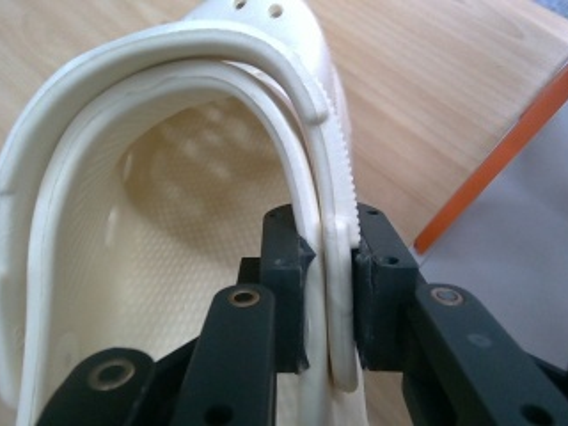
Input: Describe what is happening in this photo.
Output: A black gripper is closed around the side of a white clog-style shoe, pinching its edge and strap between two jaws. The shoe is over a light wood-grain surface with an orange edge. A pale grey area is visible beyond that edge on the right.
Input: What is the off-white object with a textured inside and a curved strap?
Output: It is a clog-style shoe.
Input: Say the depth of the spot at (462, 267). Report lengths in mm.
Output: 183
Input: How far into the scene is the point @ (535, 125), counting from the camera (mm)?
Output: 151
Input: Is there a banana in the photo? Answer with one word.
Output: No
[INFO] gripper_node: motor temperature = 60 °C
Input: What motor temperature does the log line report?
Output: The log line reports a motor temperature of 60 °C.
